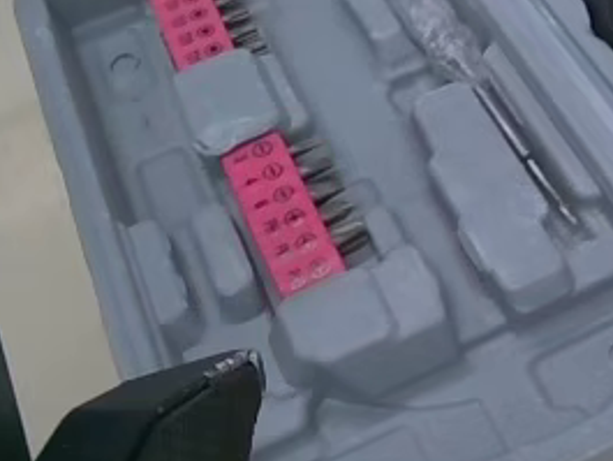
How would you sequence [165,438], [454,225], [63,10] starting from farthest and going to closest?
[63,10], [454,225], [165,438]

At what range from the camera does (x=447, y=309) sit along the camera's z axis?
0.200 meters

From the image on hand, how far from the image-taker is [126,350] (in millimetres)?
205

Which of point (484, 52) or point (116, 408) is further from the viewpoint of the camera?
point (484, 52)

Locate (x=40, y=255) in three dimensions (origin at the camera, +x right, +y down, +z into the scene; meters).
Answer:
(-0.066, 0.007, 0.247)

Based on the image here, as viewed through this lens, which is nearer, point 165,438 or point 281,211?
point 165,438

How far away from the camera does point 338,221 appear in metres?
0.218

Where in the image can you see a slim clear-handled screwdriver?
(456,56)

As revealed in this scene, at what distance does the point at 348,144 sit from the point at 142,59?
2.85 inches

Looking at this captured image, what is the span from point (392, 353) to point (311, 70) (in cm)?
9.4

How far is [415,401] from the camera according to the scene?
0.624 feet

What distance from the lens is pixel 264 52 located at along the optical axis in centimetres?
25.7

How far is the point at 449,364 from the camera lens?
194 millimetres

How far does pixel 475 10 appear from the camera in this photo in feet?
0.803

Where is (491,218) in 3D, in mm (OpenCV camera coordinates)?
(42, -3, 205)

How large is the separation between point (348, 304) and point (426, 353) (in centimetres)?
2.0

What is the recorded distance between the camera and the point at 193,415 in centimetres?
8.4

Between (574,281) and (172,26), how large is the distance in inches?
5.31
